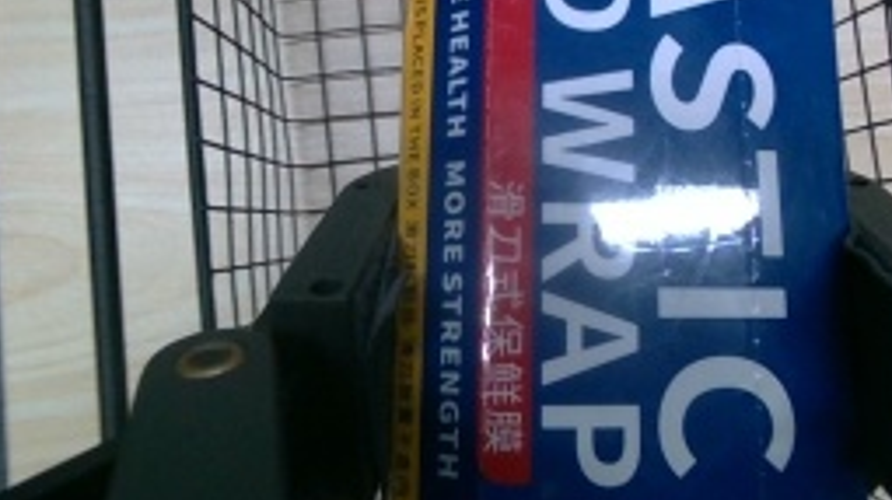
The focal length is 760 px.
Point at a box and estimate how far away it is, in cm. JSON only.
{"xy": [627, 410], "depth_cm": 7.7}
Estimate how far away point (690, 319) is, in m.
0.079
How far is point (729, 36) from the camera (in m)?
0.086
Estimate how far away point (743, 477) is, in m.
0.076
